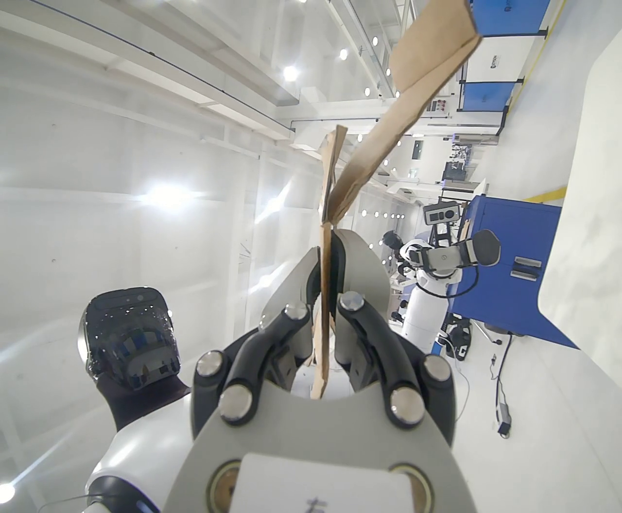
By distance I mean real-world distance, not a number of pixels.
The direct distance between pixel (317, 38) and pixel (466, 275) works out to 5.10 meters.
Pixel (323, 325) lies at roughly 0.11 meters from the camera.
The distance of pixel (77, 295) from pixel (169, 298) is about 1.07 meters.
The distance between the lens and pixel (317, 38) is 4.22 meters.
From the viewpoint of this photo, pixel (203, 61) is 2.98 meters away.
